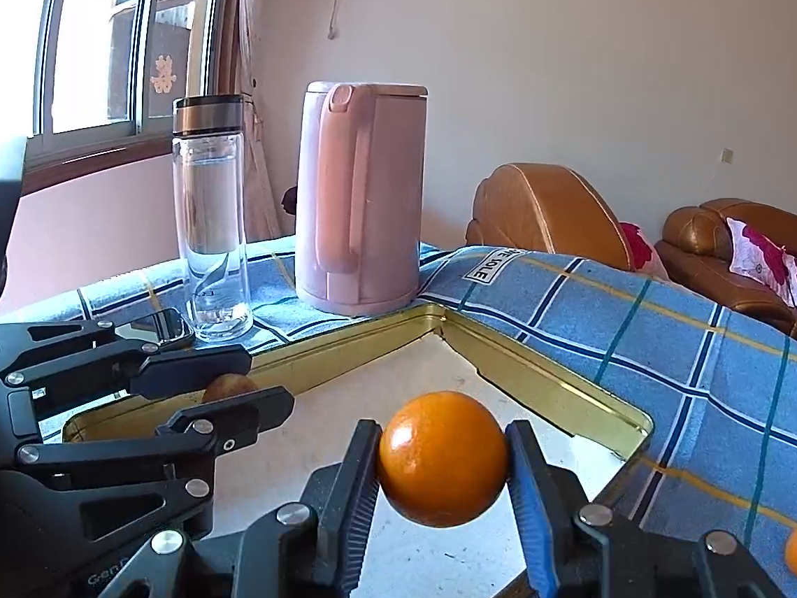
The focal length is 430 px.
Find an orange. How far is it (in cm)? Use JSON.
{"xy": [444, 453], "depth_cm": 10.0}
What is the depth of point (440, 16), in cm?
194.0
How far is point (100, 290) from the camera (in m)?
0.352
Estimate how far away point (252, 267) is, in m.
0.459
